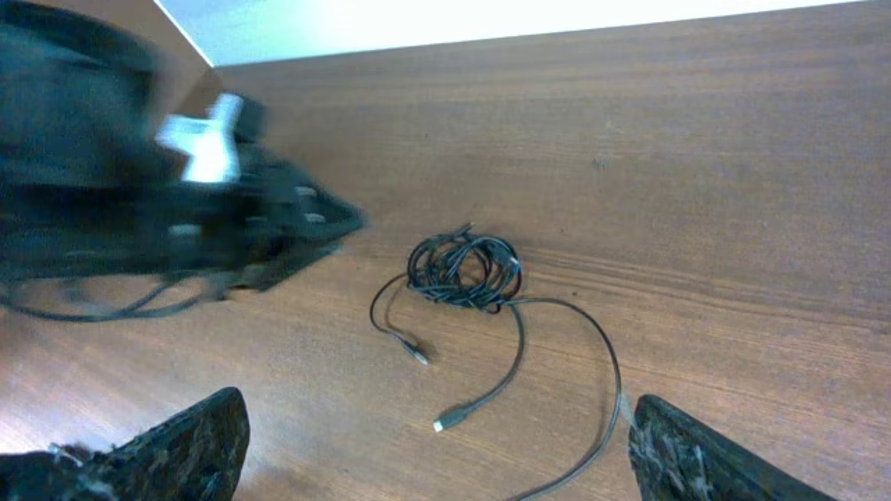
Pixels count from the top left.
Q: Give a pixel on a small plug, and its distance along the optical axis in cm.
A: <416, 354>, 46 centimeters
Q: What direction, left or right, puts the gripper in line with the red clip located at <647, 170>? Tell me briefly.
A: No red clip in view, so I can't say.
